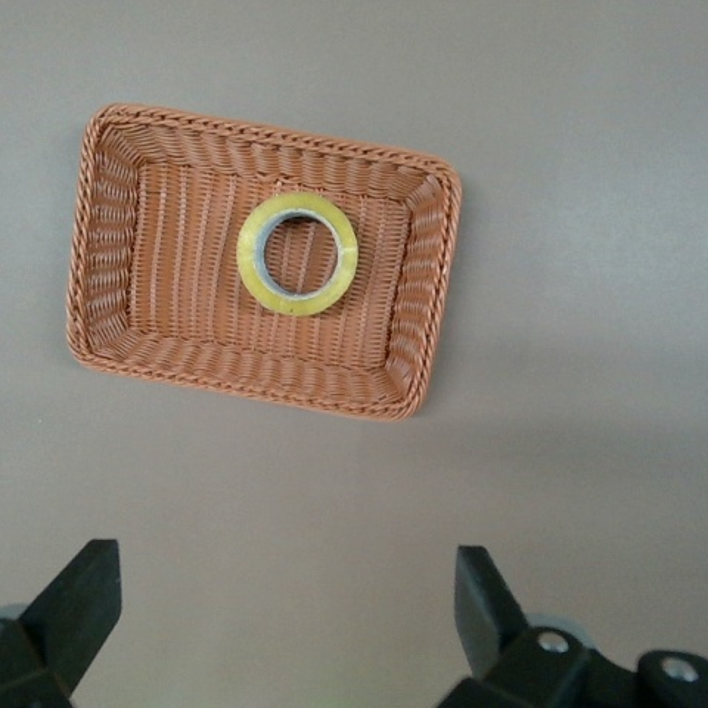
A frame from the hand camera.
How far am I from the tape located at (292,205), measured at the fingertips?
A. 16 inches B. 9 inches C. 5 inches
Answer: A
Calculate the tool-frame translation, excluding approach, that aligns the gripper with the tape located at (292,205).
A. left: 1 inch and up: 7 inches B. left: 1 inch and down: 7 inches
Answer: A
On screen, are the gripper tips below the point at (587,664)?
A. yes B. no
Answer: B
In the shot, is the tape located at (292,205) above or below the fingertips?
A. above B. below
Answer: A
